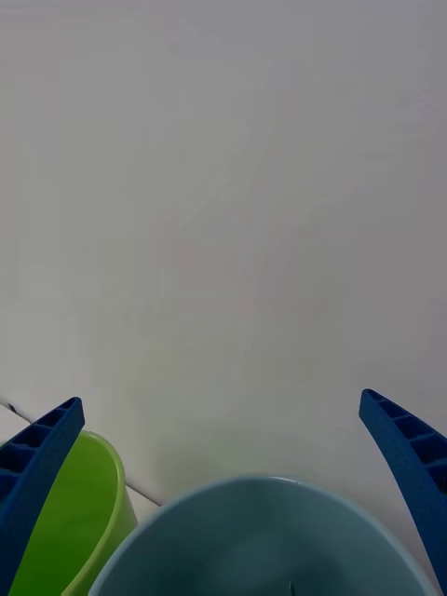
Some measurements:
Operator: Distance of the light blue bin @ [262, 532] from the lens? Report lengths in inches.
Robot: 9.7
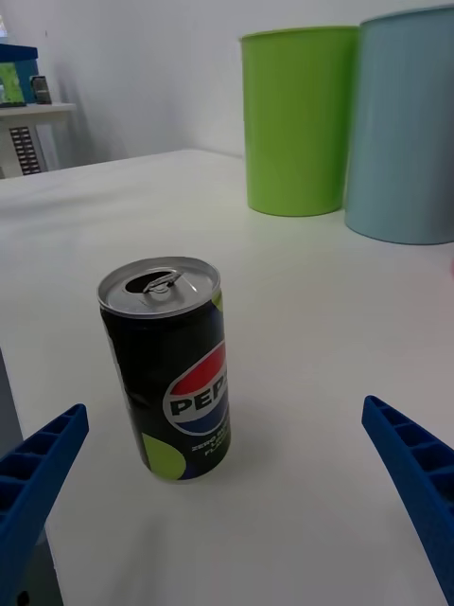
Operator: Distance of the point at [404, 350] from the lens? Report lengths in inches.
Robot: 10.6
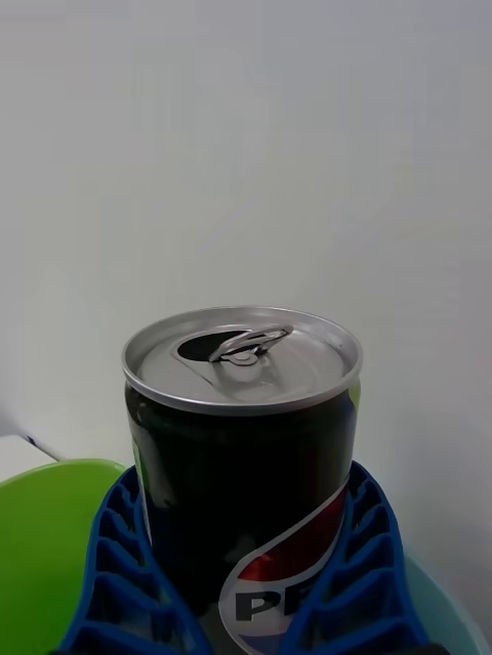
Operator: Distance of the point at [101, 153] from the lens? Report lengths in inches.
Robot: 12.3
